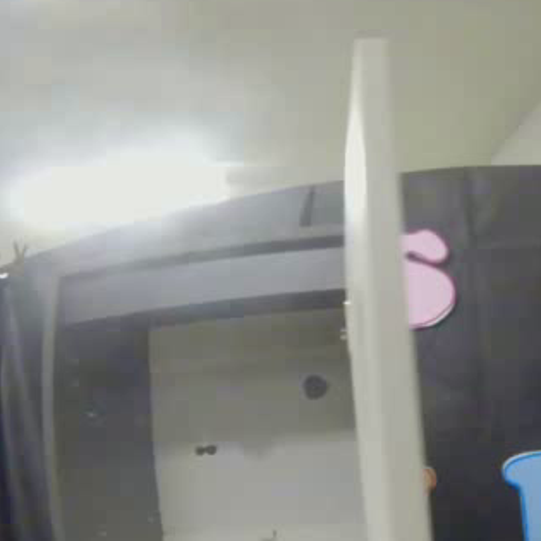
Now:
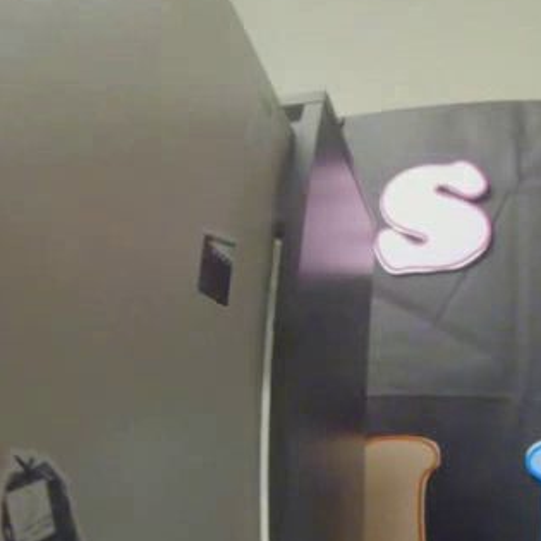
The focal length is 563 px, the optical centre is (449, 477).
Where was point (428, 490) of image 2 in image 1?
[428, 502]
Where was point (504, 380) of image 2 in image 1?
[477, 412]
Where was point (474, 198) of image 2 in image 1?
[439, 262]
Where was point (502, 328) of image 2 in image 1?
[471, 369]
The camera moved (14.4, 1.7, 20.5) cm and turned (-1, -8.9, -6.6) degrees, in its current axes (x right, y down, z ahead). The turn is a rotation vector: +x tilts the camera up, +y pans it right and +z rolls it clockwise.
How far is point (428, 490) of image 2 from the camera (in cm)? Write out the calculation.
In image 1: (428, 502)
Lens distortion: small
Corrected for the turn = (428, 502) rotated by (1, 8.9, 6.6) degrees = (513, 495)
Disparity in x = 513 − 428 = 85 px
Pixels from centre = 513 − 449 = 64 px
Depth = (focal length × move right − pixels from centre × move ahead) / disparity = (563 × 14.4 − 64 × 20.5) / 85 = (8107.2 − 1312) / 85 = 6795.2 / 85 = 79.9 cm
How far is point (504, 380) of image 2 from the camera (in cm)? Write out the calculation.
In image 1: (477, 412)
Lens distortion: too large to triangulate
Estimated depth ≈ 78.1 cm
